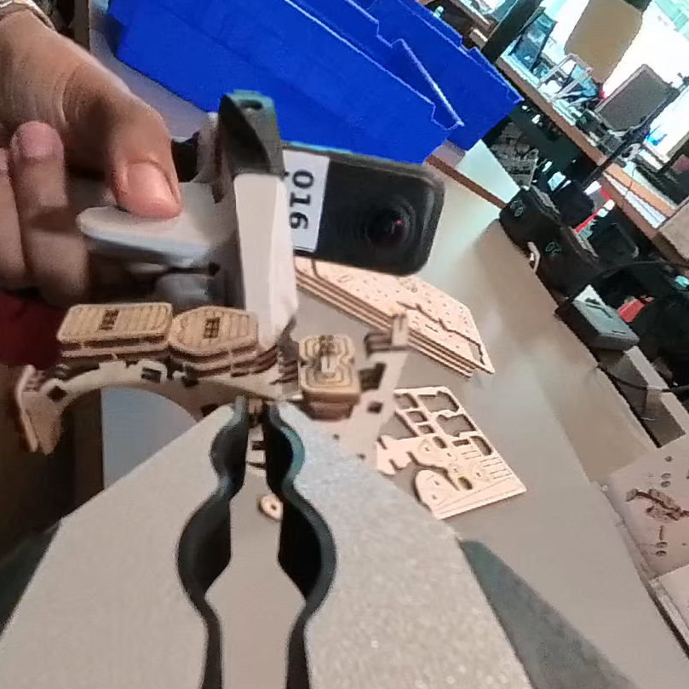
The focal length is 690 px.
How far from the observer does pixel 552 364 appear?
696mm

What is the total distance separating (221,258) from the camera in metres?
0.191

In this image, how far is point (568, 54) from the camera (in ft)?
10.016

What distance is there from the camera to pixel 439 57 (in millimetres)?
1102

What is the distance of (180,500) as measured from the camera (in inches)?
3.80
